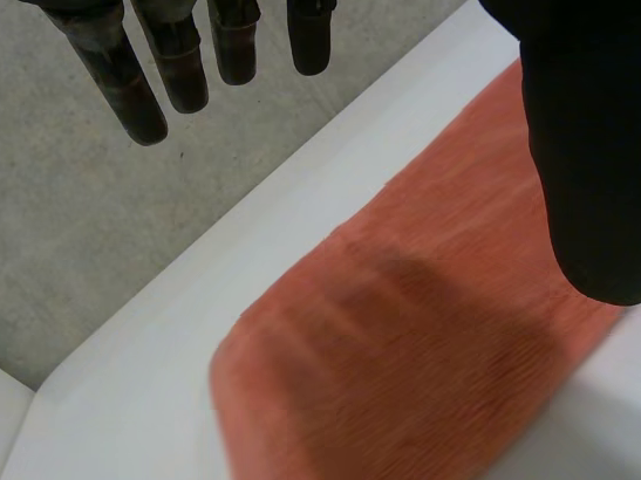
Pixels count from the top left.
Pick the farther one: the spot at 261,445 or the spot at 538,383. Answer in a sentence.

Between the spot at 261,445 and the spot at 538,383, the more distant from the lens is the spot at 261,445.

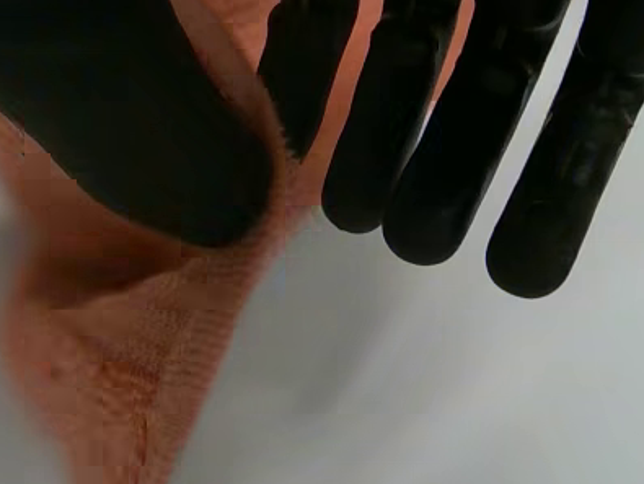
Pick the farther one: the spot at 467,422 or the spot at 224,416. Answer in a sentence.

Between the spot at 467,422 and the spot at 224,416, the more distant from the lens is the spot at 467,422.

